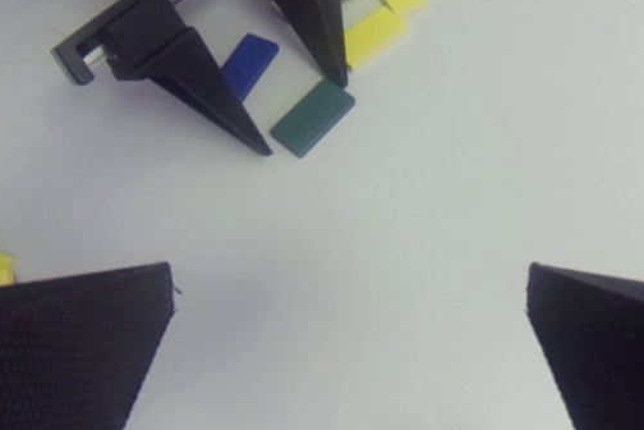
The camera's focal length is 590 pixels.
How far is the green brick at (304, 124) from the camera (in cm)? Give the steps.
Physical size: about 4.2 cm
Opposite edges: (284, 145), (341, 88)
Apparent size = sqrt((341 - 284)^2 + (145 - 88)^2) = 81 px
Depth = focal length * physical size / apparent size = 590 * 4.2 / 81 = 30.6 cm
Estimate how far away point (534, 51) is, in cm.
31.5
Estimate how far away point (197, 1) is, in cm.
35.1
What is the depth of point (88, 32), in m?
0.219
